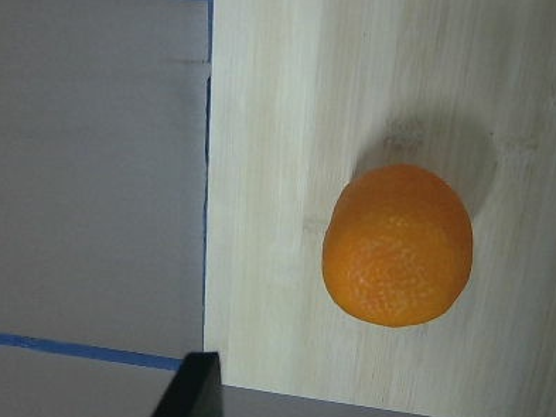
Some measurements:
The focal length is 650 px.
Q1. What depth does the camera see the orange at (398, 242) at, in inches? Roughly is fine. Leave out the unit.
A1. 10

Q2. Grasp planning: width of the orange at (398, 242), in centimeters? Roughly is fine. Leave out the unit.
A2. 6

